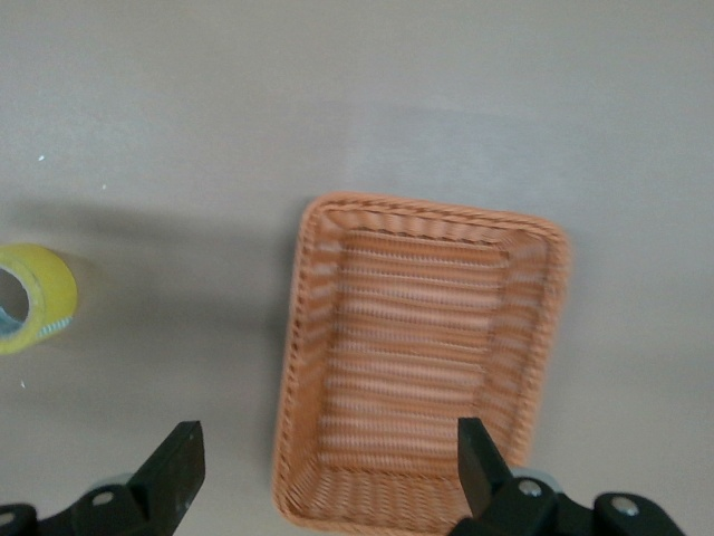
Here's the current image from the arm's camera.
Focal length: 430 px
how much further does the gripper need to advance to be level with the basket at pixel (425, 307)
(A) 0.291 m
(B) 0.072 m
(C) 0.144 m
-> (A)
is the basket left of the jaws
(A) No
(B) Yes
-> (A)
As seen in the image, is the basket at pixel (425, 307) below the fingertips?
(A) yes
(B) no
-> (B)
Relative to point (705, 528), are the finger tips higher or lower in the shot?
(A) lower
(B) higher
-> (B)
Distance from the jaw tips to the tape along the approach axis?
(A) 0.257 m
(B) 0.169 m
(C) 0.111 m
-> (A)
